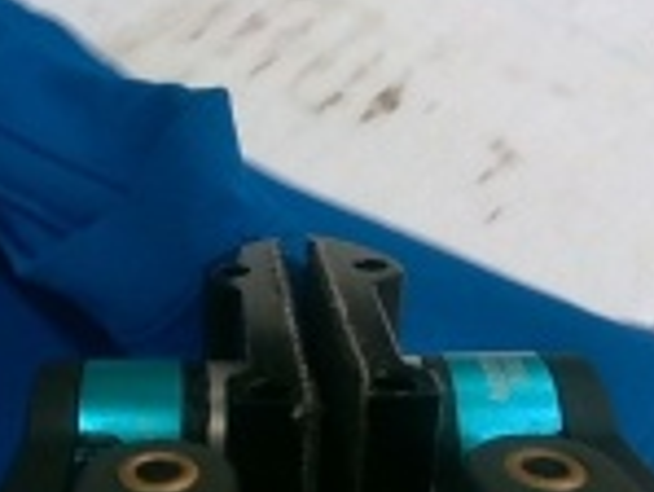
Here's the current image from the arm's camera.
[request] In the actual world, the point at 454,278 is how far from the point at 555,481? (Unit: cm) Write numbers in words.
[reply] fourteen centimetres
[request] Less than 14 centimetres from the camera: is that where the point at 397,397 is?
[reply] yes
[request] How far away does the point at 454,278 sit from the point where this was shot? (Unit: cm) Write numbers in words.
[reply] twenty-one centimetres
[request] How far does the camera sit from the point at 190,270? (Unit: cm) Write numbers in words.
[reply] fifteen centimetres
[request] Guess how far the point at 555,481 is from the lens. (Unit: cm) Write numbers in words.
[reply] eight centimetres
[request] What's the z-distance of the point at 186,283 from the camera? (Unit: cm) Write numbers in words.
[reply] fifteen centimetres
